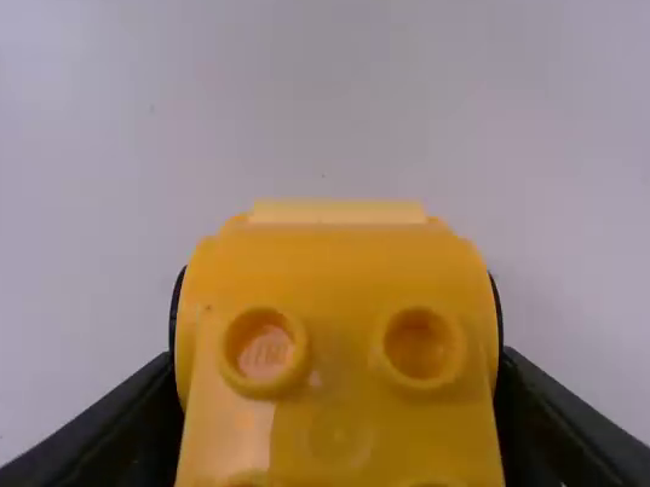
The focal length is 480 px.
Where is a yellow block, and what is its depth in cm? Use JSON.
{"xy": [338, 329], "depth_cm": 6.6}
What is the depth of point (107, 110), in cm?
14.8
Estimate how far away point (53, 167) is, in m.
0.137
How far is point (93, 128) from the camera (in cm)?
14.4
